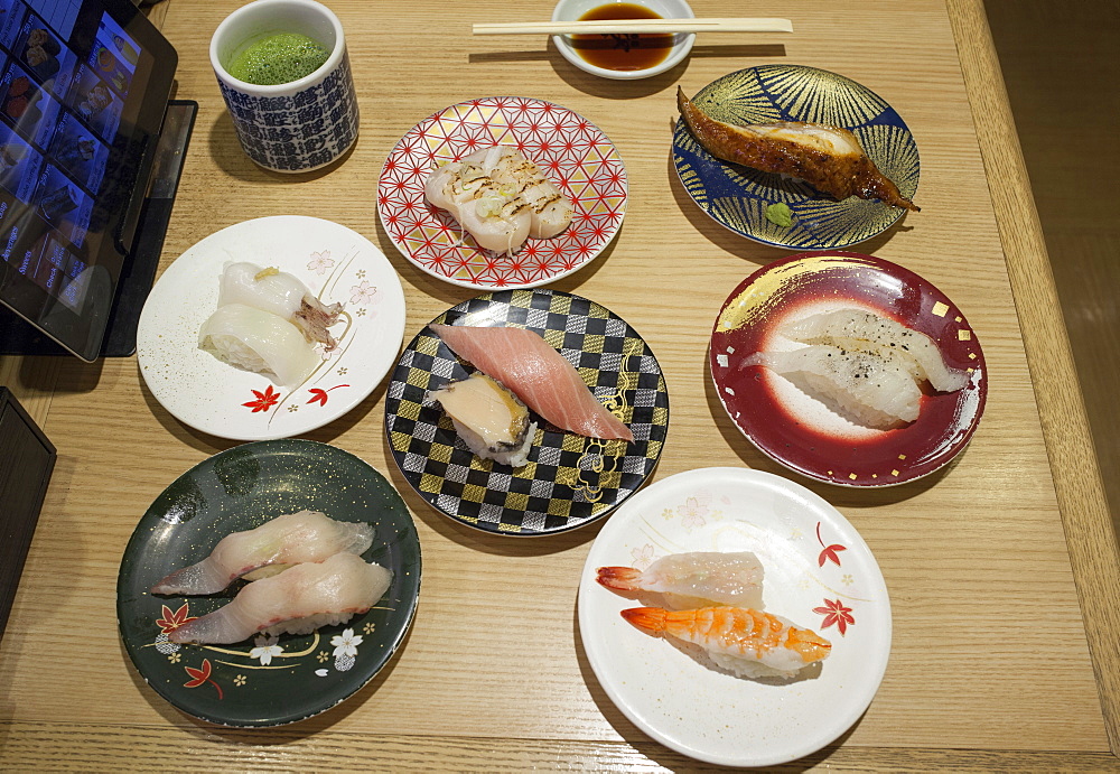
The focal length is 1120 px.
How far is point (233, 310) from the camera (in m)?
0.600
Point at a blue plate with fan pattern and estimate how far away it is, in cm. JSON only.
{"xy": [770, 188], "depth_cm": 67.5}
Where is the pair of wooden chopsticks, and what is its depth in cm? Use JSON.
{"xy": [635, 26], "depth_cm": 71.7}
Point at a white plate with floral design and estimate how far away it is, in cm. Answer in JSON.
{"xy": [258, 392], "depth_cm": 59.3}
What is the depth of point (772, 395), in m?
0.597
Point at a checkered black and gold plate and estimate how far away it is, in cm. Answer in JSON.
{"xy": [553, 453], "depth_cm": 58.3}
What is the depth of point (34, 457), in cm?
57.7
